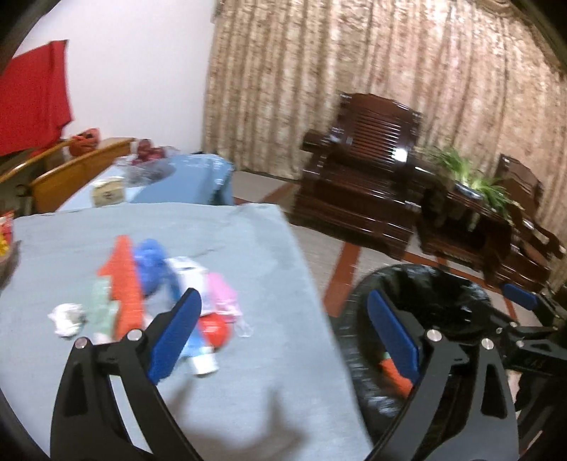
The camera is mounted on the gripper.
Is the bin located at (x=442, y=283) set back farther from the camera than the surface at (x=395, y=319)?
Yes.
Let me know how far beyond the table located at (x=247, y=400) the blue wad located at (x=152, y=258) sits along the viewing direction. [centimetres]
9.8 cm.
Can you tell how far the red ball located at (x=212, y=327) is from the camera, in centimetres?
22.8 cm.
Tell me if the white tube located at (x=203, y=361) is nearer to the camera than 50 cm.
Yes.
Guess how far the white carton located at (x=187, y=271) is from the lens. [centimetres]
22.1 cm.
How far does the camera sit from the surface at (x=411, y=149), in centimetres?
142.6 cm.
